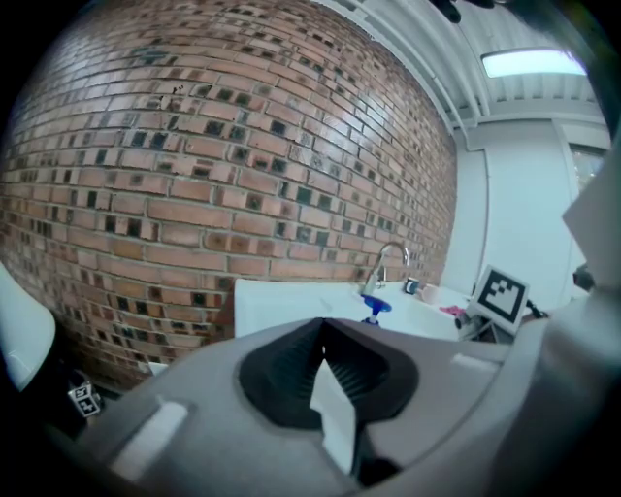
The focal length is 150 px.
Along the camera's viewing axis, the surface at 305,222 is 466 mm out.
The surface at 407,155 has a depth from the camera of 664 mm.
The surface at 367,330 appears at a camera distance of 83 mm.
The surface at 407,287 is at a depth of 750 mm.
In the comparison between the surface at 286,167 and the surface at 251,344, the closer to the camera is the surface at 251,344.
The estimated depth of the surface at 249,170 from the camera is 357 mm.
